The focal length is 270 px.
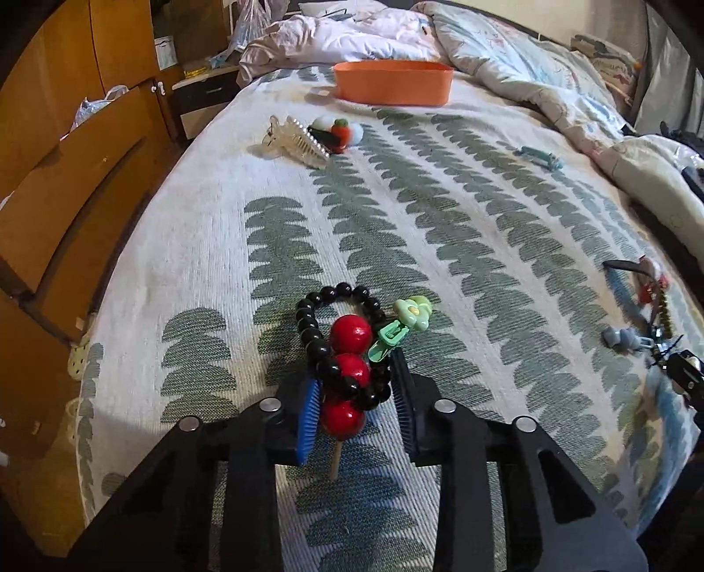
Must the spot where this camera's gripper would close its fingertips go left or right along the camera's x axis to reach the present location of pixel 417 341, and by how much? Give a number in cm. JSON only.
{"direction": "right", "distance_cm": 3.5}

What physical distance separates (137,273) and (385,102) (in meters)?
0.414

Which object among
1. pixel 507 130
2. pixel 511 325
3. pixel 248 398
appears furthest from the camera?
pixel 507 130

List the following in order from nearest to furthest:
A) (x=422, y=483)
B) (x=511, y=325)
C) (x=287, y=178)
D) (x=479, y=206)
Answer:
(x=422, y=483) → (x=511, y=325) → (x=479, y=206) → (x=287, y=178)

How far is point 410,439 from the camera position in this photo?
0.071m

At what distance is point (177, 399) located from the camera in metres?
0.111

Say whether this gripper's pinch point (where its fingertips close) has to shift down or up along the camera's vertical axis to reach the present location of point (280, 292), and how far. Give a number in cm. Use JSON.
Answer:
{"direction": "up", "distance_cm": 3.2}

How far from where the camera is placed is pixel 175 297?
149mm

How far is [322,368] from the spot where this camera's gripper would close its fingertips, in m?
0.035

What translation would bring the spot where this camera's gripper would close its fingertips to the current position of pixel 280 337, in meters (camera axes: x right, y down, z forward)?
(-0.037, -0.009, 0.005)

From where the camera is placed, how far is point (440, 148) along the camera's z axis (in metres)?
0.281

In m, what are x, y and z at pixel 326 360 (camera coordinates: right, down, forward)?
(-0.010, 0.028, 0.100)

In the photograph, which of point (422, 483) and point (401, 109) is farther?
point (401, 109)

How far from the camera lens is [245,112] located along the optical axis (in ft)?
1.190

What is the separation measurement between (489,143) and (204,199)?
0.329m

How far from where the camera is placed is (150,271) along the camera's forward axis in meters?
0.169

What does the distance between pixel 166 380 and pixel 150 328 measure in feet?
0.139

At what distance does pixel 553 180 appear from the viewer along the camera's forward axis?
0.220 metres

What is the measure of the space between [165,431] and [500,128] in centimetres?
49.0

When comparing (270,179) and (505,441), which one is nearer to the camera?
(505,441)

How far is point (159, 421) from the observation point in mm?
102

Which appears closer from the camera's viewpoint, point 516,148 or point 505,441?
point 505,441

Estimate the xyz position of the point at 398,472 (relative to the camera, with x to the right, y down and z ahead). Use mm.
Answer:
(20, 81, 98)

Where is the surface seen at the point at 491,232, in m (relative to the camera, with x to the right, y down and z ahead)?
(0.107, -0.042, 0.189)

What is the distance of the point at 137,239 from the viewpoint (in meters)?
0.201

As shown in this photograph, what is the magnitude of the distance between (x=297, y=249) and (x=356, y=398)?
0.109 meters

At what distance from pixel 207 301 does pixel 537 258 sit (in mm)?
230
